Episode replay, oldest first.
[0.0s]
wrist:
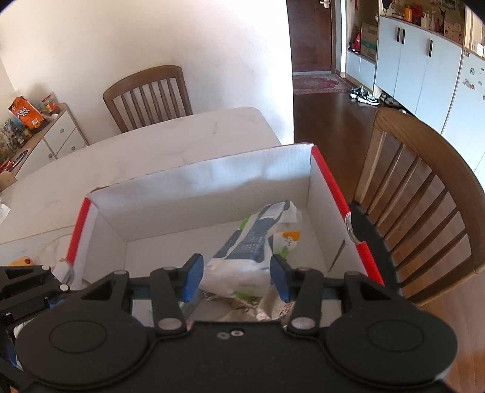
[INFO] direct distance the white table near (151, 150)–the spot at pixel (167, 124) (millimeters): 107
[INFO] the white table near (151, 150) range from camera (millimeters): 456
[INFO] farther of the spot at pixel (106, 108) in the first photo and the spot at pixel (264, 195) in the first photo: spot at pixel (106, 108) in the first photo
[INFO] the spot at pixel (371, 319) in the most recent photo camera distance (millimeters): 52
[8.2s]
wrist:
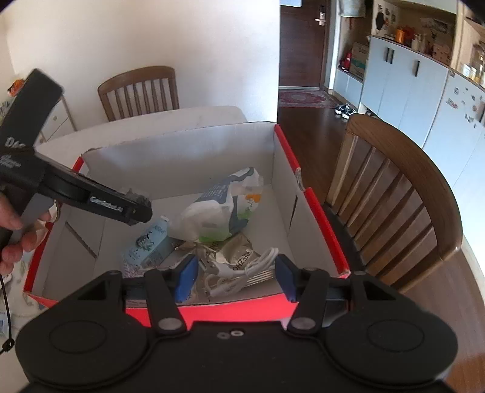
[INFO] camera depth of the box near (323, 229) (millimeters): 170
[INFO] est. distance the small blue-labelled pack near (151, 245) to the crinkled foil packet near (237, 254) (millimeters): 99
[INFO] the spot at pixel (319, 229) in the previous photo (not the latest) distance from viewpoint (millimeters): 254
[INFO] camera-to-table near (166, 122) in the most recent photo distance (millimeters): 519
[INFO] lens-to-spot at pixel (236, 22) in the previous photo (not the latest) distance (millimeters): 800
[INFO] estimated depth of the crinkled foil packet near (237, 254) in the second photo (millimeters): 235
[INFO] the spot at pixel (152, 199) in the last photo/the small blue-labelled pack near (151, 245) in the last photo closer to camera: small blue-labelled pack near (151, 245) in the last photo
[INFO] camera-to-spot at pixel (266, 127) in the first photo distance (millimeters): 446
